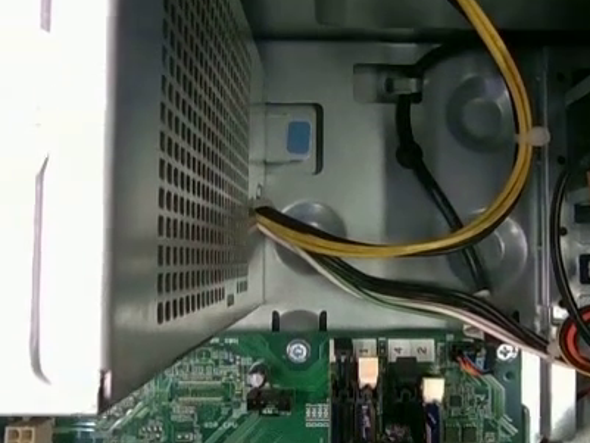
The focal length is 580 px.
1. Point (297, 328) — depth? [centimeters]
It's 21.4 cm away.
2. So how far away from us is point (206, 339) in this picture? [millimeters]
I'd say 119 mm.
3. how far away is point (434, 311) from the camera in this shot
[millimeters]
About 202 mm from the camera.
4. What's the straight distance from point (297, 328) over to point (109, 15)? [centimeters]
Roughly 16.0 cm in a straight line.
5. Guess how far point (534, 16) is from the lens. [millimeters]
189 mm or so.
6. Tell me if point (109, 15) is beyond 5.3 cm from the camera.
Yes
